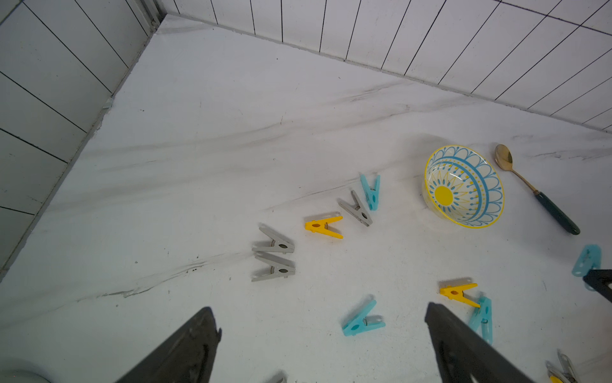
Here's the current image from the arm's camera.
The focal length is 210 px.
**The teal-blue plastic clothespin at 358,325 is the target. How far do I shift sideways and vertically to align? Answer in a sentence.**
Pointing the fingers straight at the teal-blue plastic clothespin at 358,325 calls for a shift of 2.1 inches to the right and 6.9 inches down.

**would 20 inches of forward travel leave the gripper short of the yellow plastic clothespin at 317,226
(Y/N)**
N

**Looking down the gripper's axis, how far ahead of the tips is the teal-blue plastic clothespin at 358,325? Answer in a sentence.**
Looking down the gripper's axis, the fingertips are behind the teal-blue plastic clothespin at 358,325 by 4.3 inches.

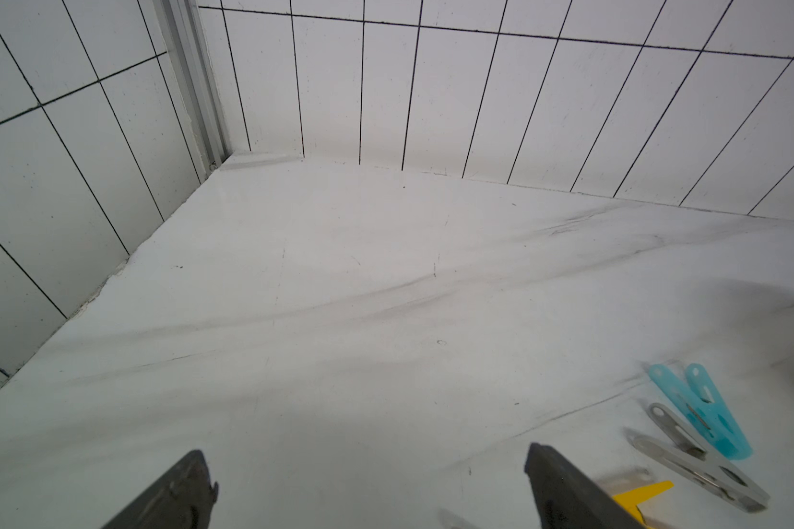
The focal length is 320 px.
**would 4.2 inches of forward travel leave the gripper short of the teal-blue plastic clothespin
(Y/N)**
N

